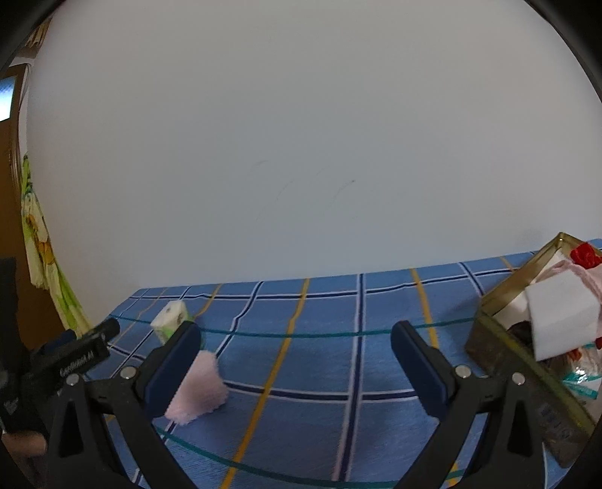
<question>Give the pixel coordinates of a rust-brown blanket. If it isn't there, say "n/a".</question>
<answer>n/a</answer>
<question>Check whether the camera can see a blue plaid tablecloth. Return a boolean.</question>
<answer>true</answer>
